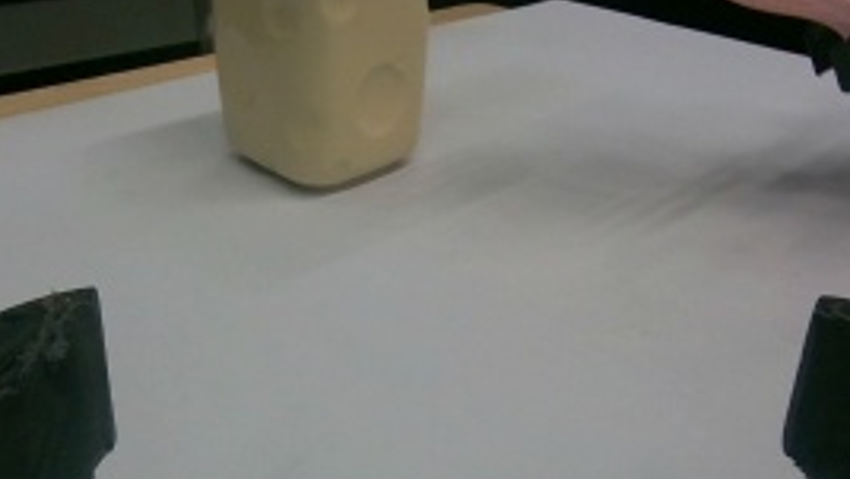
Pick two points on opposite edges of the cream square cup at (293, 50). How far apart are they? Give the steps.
Physical span ≈ 9.8 cm
Opposite edges: (217, 50), (426, 50)
Span in pixels = 426 − 217 = 209 px
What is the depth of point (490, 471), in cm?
19.7
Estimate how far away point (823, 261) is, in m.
0.30
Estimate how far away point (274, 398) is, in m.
0.22
